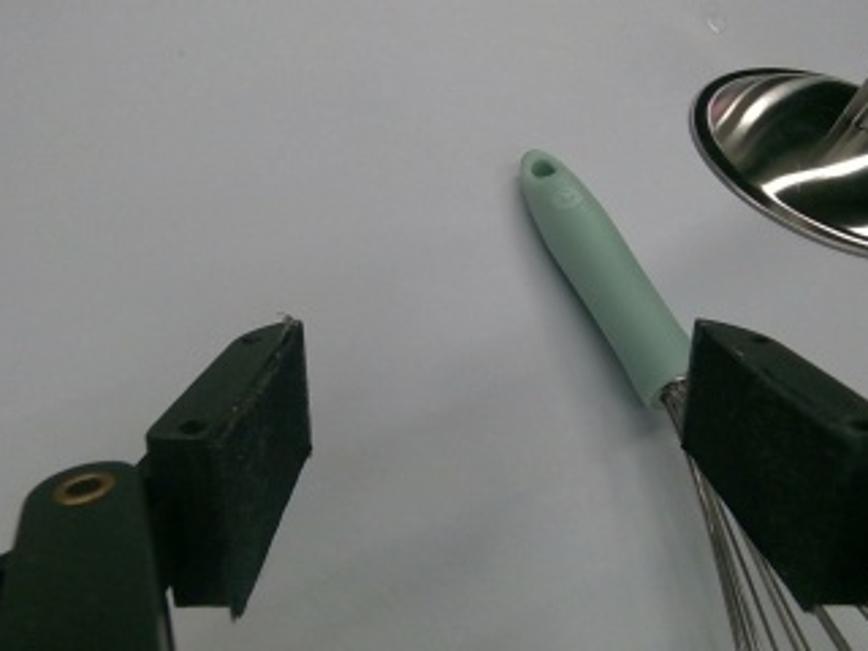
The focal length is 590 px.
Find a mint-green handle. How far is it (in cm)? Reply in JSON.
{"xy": [598, 264], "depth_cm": 20.4}
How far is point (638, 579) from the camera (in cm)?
16.4
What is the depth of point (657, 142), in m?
0.29
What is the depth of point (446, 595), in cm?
15.8
